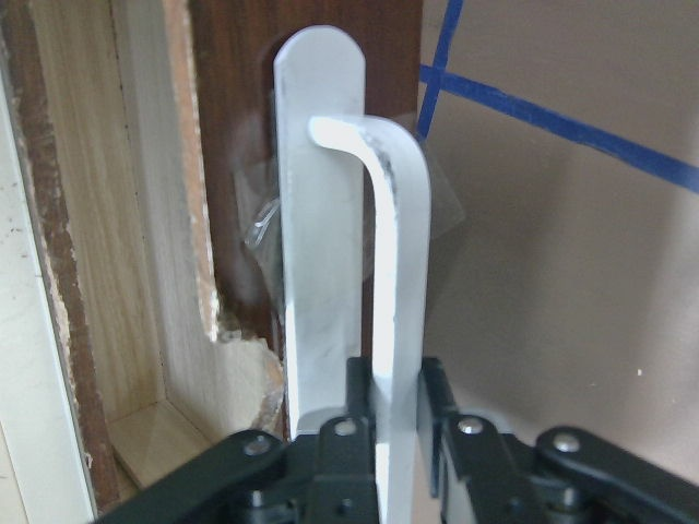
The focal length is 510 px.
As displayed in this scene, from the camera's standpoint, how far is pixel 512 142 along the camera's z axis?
269 millimetres

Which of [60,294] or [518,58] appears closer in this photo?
[60,294]

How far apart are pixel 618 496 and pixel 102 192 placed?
0.350 metres

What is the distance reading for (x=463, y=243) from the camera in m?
0.308

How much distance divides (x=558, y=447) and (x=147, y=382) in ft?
1.222

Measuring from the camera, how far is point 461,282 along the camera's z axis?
31.6cm

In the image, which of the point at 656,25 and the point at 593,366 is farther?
the point at 593,366

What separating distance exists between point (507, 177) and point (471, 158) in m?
0.025

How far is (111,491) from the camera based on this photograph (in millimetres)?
255

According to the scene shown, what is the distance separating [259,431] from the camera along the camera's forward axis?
108 mm

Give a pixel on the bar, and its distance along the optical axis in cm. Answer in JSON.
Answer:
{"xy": [394, 326], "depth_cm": 12.6}

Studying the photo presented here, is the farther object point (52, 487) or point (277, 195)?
point (52, 487)

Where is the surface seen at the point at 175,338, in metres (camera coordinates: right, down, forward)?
(-0.132, 0.057, 0.370)

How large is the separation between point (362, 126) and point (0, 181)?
15.9 centimetres

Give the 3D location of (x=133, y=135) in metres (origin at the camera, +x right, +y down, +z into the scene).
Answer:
(-0.149, -0.083, 0.340)

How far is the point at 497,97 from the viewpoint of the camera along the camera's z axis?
269 millimetres

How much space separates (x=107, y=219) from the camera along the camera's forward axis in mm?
354

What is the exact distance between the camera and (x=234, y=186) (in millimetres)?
123
